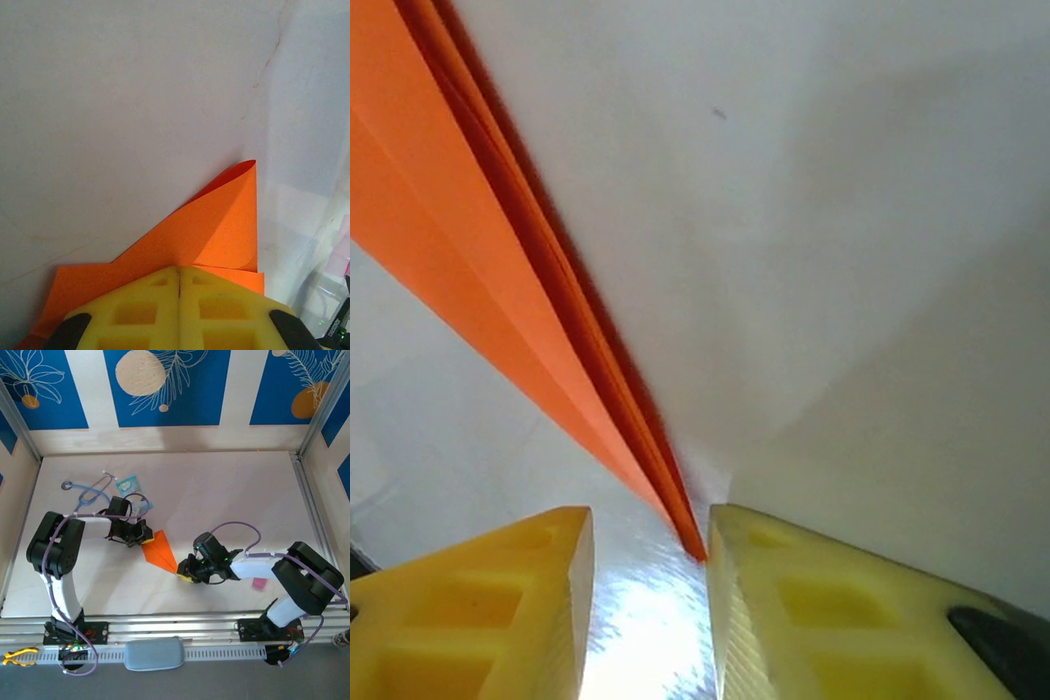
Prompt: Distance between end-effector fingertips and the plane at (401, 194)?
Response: around 7.5 cm

